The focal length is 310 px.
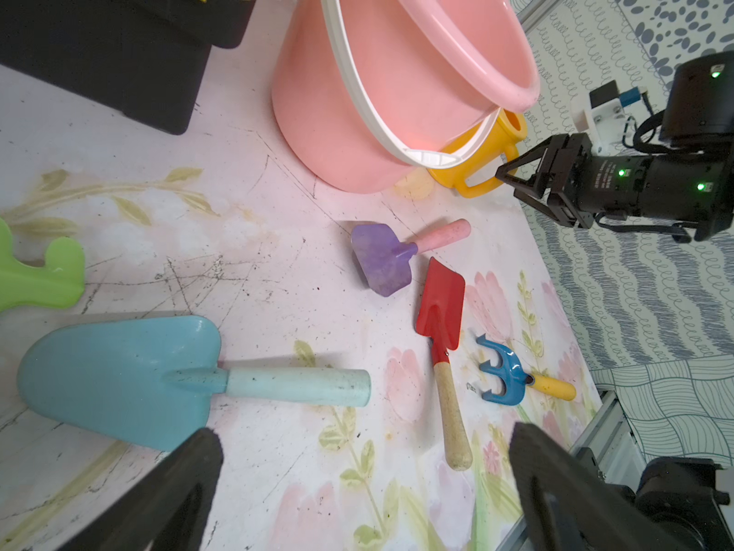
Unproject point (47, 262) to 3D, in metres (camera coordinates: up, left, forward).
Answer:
(0.006, 0.167, 0.160)

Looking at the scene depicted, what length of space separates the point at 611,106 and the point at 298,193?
35.5 centimetres

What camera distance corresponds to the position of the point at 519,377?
41.1cm

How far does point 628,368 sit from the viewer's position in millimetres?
593

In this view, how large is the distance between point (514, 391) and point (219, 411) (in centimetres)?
34.7

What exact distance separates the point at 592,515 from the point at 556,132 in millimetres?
757

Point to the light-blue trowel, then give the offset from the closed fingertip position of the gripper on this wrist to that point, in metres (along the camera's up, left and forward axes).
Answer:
[122,377], offset (-0.005, 0.137, 0.077)

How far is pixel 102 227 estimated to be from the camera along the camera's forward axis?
0.647 ft

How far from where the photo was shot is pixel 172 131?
237 millimetres

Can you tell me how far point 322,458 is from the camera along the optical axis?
235 millimetres

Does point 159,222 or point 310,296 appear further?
point 310,296

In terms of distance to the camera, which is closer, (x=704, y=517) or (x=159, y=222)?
(x=159, y=222)

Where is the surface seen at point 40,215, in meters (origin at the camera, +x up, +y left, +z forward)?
(0.034, 0.194, 0.181)

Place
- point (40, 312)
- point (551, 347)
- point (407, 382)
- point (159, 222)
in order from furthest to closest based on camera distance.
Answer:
point (551, 347)
point (407, 382)
point (159, 222)
point (40, 312)

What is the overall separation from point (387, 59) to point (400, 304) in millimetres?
214

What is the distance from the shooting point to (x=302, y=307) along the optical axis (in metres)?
0.264

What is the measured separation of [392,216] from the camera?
0.380 m

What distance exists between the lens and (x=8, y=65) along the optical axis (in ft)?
0.613
